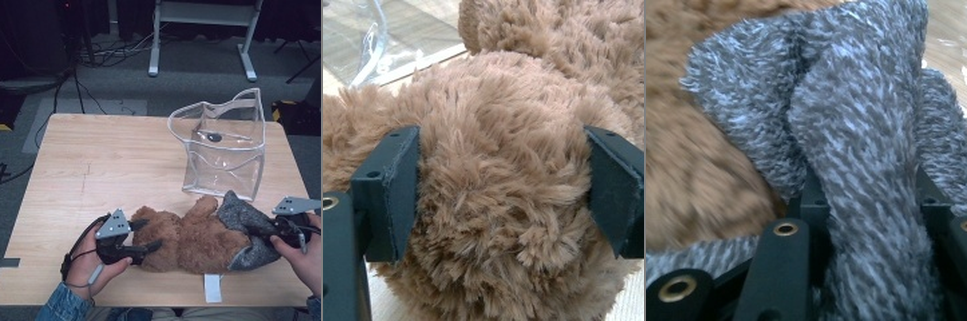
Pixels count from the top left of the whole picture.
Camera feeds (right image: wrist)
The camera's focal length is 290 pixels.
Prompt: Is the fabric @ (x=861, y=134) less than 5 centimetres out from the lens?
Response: Nope.

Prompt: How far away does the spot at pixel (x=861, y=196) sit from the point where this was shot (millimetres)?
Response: Roughly 73 millimetres.

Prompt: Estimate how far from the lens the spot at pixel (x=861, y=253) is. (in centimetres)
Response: Roughly 6.8 centimetres.

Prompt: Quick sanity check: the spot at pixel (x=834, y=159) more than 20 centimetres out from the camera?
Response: Nope.

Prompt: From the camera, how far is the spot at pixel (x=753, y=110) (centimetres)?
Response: Roughly 12.6 centimetres.

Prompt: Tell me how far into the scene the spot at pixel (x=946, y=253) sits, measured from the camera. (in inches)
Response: Roughly 2.7 inches.

